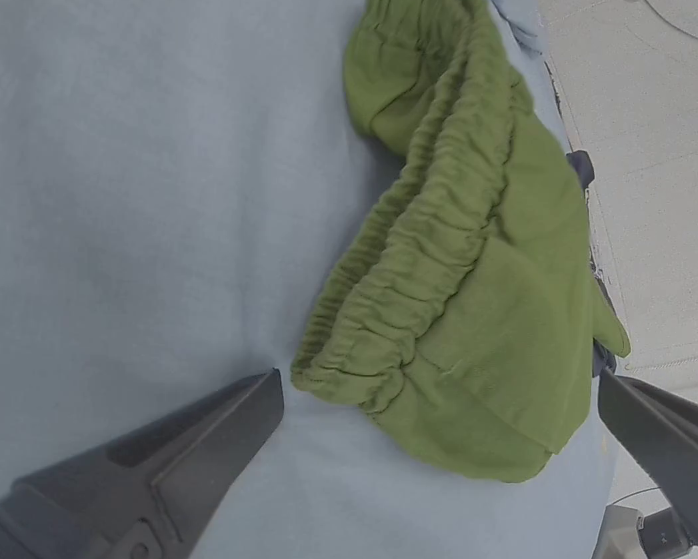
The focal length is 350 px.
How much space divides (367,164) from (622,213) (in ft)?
3.108

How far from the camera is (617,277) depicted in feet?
2.449

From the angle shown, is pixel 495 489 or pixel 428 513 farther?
pixel 495 489

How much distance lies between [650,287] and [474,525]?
0.893 metres

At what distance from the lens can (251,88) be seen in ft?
0.334

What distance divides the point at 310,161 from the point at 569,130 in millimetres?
1085

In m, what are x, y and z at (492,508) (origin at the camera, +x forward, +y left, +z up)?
(0.160, -0.067, -0.125)

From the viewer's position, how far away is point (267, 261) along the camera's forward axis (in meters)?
0.100

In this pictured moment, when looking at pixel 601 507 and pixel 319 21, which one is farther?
pixel 601 507

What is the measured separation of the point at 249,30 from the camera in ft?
0.334

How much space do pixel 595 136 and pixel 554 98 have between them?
0.174 metres

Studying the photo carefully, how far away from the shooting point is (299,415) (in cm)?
10.1

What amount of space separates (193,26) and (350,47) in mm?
72

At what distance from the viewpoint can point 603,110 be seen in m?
0.768

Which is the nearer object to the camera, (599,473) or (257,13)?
(257,13)

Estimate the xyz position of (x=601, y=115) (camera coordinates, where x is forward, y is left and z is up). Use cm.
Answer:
(77.4, -74.6, 48.1)

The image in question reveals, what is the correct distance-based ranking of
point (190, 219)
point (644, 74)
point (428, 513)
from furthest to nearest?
point (644, 74) > point (428, 513) > point (190, 219)

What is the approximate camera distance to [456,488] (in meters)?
0.143

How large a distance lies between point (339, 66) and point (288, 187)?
0.228 feet

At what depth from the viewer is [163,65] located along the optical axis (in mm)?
80

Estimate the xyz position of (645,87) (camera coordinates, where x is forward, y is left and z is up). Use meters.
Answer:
(0.666, -0.857, 0.547)

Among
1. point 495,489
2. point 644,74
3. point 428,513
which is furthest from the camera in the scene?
point 644,74

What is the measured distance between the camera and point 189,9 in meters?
0.085
